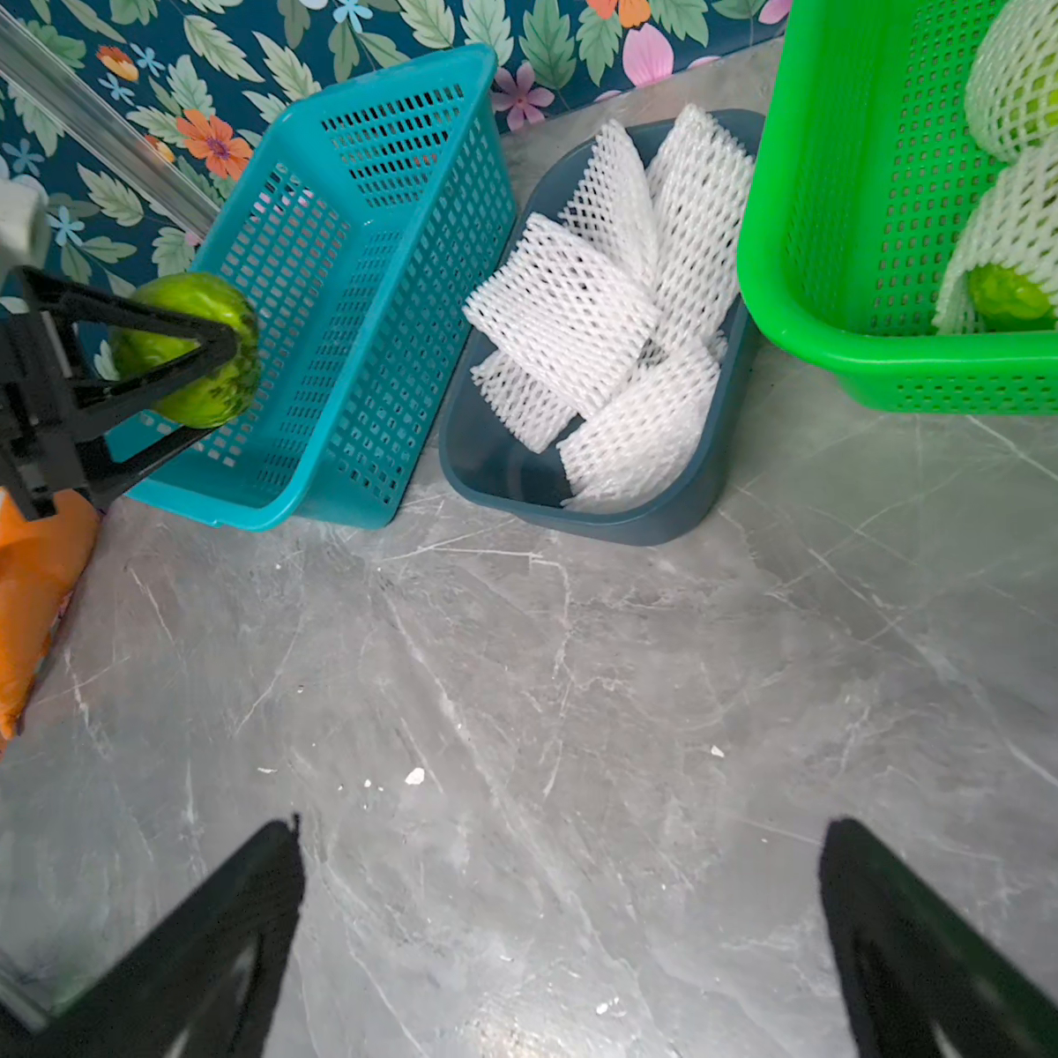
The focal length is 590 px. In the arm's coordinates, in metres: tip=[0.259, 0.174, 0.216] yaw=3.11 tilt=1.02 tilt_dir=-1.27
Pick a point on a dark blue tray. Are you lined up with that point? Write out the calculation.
Dark blue tray: pixel (495, 467)
Where the gripper would land if lowered vertically: (769, 851)
Gap right in the picture: about -0.130 m
Gap up in the picture: about 0.200 m
Picture right, in the arm's axes = (cos(yaw), sin(yaw)) = (cos(3.11), sin(3.11)) = (-1.000, 0.032)
Picture up, in the arm's axes = (-sin(yaw), cos(yaw)) = (-0.032, -1.000)
Move = gap right * picture right + gap up * picture up = -0.130 * (-1.000, 0.032) + 0.200 * (-0.032, -1.000) = (0.124, -0.204) m
Target = tip + move = (0.259, 0.174) + (0.124, -0.204) = (0.383, -0.030) m
Distance to move = sqrt(0.124^2 + (-0.204)^2) = 0.239 m
Lined up (within 0.02 m)? 0.239 >= 0.02, so no
